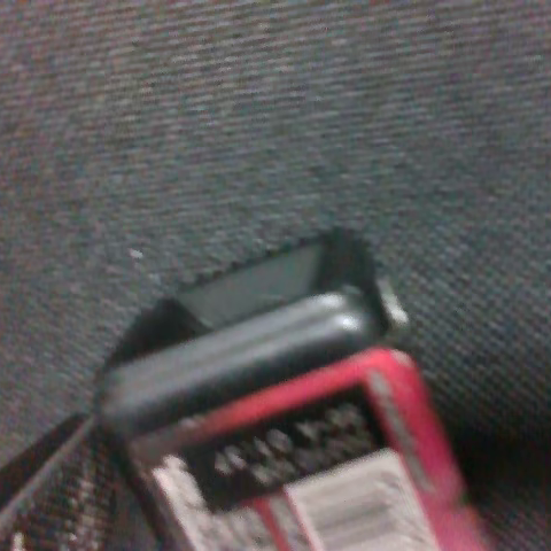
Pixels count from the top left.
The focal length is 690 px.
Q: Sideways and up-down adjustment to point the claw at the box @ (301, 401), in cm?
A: Translate 0.7 centimeters to the left and 2.9 centimeters up.
